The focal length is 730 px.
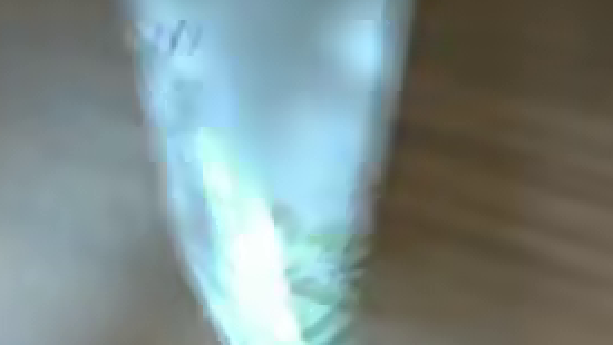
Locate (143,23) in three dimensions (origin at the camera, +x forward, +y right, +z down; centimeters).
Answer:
(19.8, -4.3, -4.1)

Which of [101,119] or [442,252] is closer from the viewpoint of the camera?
[442,252]

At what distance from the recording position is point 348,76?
0.165 metres

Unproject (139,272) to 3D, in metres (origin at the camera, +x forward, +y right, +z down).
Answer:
(0.244, -0.053, 0.032)

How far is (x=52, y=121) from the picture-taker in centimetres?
23.9

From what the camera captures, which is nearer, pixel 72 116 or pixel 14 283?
pixel 72 116

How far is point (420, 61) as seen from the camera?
158 mm

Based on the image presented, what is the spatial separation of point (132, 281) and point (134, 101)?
0.066 metres

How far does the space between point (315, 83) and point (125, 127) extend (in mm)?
77

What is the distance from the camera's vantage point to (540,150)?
15.0 cm

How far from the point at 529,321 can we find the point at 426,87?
6.0cm

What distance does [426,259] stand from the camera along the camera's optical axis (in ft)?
0.581

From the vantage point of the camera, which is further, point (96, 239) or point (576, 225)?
point (96, 239)

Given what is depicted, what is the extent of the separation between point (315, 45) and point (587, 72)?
60 millimetres

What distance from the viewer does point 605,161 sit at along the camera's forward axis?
14.3 centimetres

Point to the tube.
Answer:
[261, 70]

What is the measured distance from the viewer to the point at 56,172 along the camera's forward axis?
248 millimetres

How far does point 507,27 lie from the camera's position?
0.472ft
